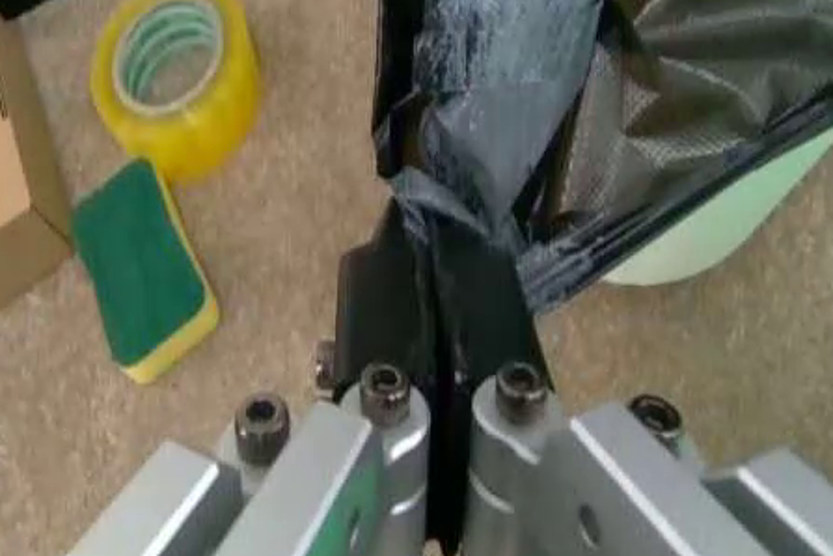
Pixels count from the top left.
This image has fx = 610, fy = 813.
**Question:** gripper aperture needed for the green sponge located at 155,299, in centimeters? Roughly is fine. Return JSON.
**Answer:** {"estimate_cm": 7}

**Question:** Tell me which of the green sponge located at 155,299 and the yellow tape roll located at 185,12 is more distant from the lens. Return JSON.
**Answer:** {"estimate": "yellow tape roll"}

